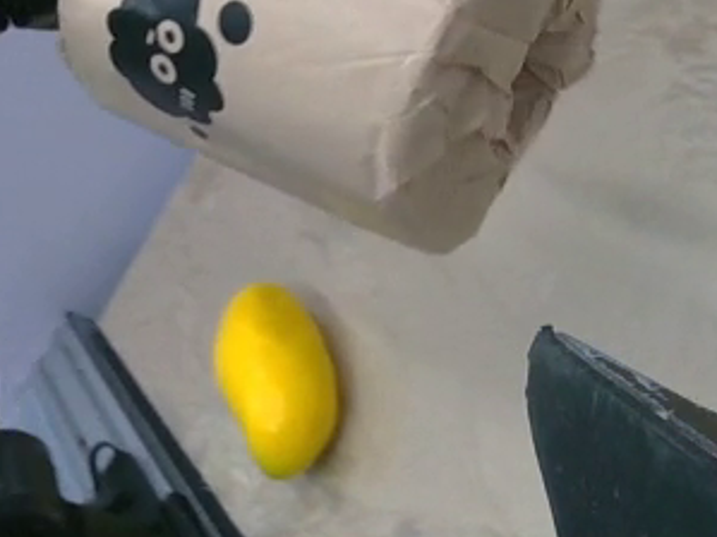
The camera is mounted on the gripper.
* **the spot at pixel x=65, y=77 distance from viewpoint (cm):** 71.2
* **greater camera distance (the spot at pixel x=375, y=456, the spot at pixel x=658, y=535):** spot at pixel x=375, y=456
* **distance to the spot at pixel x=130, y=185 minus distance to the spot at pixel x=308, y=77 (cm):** 56.9
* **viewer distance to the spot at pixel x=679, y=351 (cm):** 39.0
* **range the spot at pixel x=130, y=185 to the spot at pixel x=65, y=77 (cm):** 10.7
